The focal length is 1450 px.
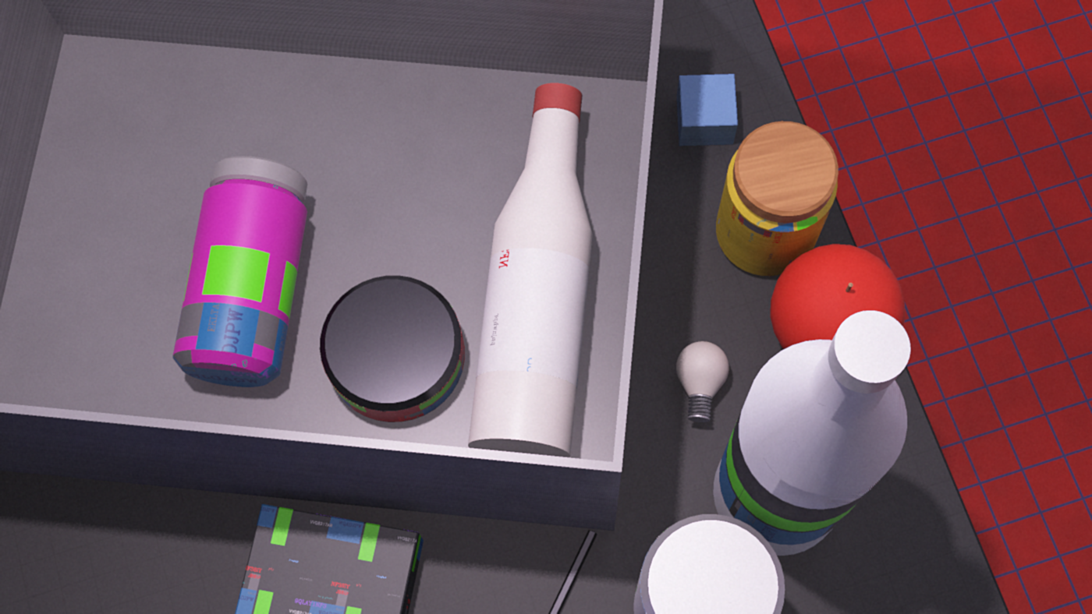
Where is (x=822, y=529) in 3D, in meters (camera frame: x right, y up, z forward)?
(0.149, -0.120, 0.781)

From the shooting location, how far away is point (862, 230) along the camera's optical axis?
1.67 m

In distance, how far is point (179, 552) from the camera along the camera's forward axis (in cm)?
86.4

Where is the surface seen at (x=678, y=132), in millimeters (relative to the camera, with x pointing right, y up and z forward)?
(86, 112, 938)

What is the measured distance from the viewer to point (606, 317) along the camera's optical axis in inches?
35.47

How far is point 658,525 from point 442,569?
130 millimetres

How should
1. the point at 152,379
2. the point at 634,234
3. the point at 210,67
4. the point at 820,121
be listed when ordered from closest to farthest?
1. the point at 634,234
2. the point at 152,379
3. the point at 210,67
4. the point at 820,121

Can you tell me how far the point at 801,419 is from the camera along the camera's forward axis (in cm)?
65.1

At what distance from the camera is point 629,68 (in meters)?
0.94

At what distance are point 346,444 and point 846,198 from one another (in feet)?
3.56

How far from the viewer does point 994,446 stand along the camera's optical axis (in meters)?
1.58

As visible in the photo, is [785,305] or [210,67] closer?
[785,305]

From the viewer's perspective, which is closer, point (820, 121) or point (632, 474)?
point (632, 474)

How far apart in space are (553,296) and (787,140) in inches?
6.34

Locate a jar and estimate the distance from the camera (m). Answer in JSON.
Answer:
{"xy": [242, 273], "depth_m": 0.849}

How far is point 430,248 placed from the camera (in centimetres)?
91.8

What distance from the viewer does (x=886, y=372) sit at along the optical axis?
578mm

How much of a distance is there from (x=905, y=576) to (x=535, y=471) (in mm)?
262

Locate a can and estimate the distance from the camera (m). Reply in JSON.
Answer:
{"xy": [392, 348], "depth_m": 0.861}
